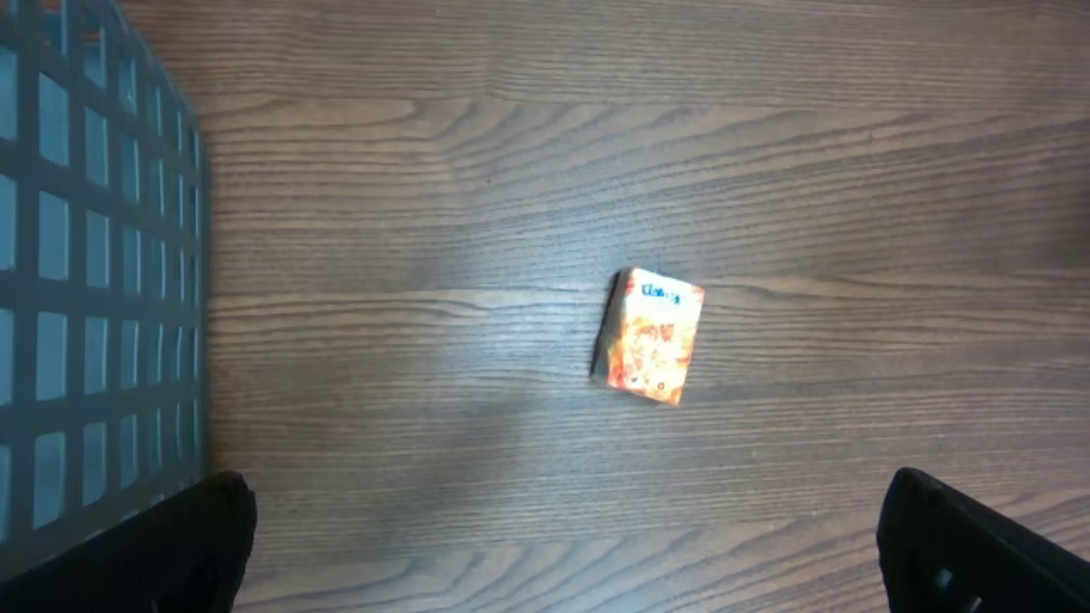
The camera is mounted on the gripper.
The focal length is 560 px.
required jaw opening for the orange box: 6 cm
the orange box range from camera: 34 cm
